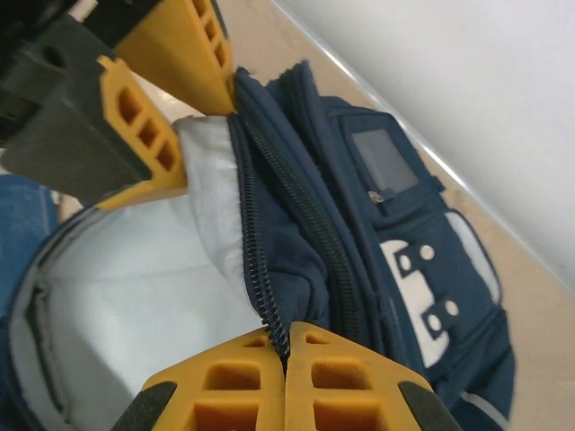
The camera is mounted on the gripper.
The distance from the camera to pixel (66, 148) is 106 mm.
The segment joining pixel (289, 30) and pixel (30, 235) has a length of 438 mm.
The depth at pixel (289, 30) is 533 mm.
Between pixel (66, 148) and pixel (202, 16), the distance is 86 mm.
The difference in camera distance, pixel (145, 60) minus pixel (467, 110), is -351 mm.
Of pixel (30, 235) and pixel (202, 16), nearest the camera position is pixel (202, 16).
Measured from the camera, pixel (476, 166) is 564 mm away.
